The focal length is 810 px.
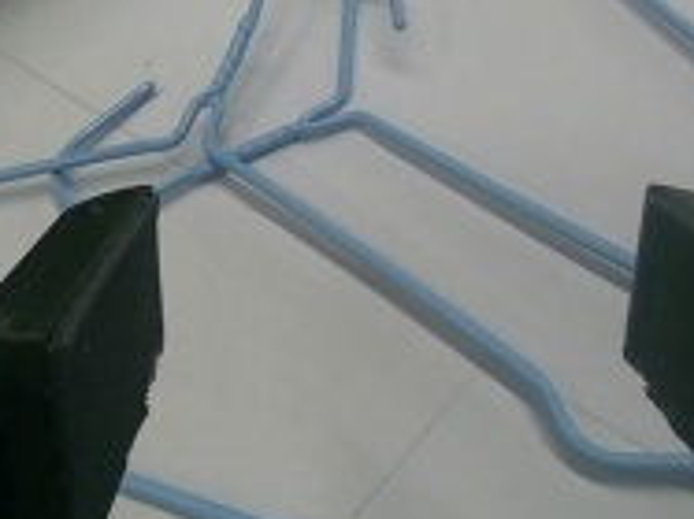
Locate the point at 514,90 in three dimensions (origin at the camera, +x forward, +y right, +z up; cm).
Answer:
(24.8, 5.1, 5.2)

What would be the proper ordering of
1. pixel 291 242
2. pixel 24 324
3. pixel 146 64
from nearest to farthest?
1. pixel 24 324
2. pixel 291 242
3. pixel 146 64

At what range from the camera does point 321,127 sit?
25.4 centimetres

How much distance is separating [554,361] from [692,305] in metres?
0.106

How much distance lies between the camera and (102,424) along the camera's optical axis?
78mm

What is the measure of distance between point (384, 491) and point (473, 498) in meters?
0.020

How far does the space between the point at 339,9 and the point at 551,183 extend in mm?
115

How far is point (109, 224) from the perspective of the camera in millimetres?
90

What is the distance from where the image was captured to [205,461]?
19.7cm

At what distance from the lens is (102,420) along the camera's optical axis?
7.8cm

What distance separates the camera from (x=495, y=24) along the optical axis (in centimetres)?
26.8

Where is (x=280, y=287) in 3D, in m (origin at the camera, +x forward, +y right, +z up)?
(0.222, -0.018, -0.007)

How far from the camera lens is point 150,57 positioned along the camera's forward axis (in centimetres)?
29.9

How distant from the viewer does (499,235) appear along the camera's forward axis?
217 millimetres

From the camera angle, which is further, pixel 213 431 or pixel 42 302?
pixel 213 431

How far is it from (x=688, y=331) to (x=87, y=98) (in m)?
0.252

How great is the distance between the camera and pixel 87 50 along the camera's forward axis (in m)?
0.312

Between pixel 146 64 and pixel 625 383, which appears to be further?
pixel 146 64

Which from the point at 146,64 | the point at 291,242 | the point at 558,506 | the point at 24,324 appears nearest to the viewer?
the point at 24,324

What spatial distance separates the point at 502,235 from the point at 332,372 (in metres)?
0.059

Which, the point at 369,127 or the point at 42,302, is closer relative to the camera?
the point at 42,302

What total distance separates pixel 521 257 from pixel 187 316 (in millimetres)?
91

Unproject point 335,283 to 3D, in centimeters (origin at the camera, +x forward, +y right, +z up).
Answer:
(21.9, -0.3, -0.6)
